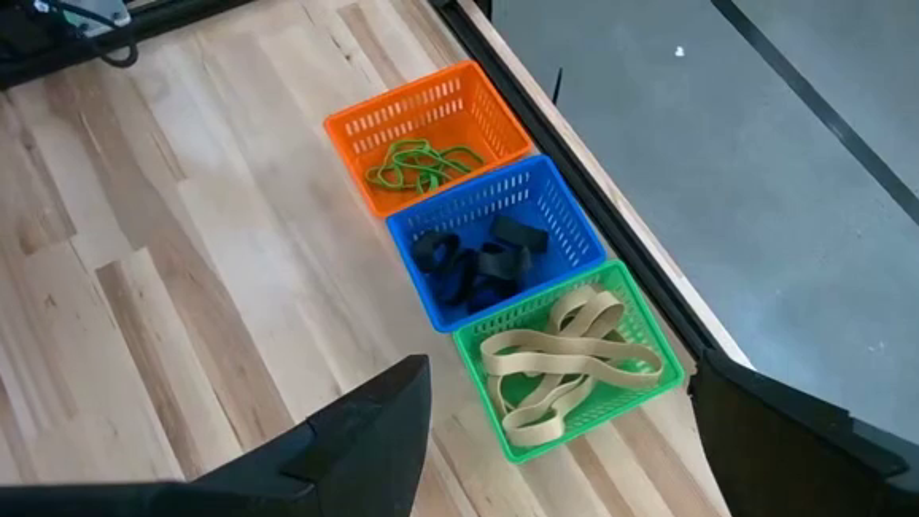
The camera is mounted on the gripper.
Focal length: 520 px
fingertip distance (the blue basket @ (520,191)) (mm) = 389
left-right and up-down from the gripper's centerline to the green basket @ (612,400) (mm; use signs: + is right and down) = [67, 181]
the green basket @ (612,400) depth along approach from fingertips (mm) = 274
